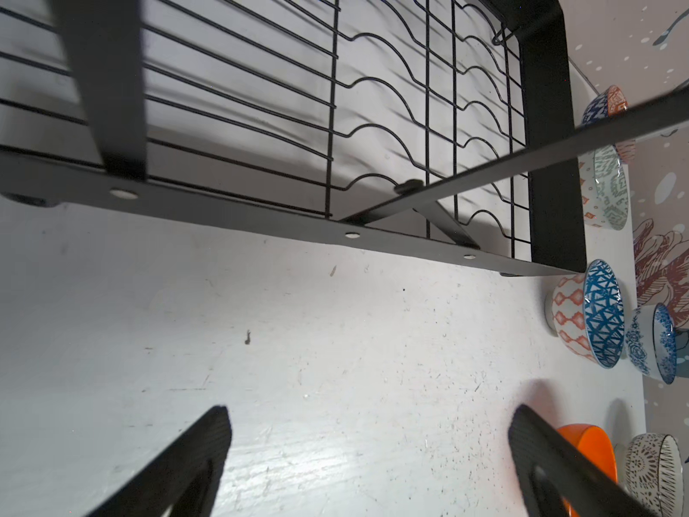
Say the depth of point [445, 360].
Options: 122 millimetres | 83 millimetres | 178 millimetres | 260 millimetres
=> 260 millimetres
quick q: point [572, 354] farther from cam than point [326, 279]?
Options: Yes | No
=> Yes
distance from camera to point [181, 21]?
Options: 1107 millimetres | 594 millimetres | 171 millimetres | 319 millimetres
=> 171 millimetres
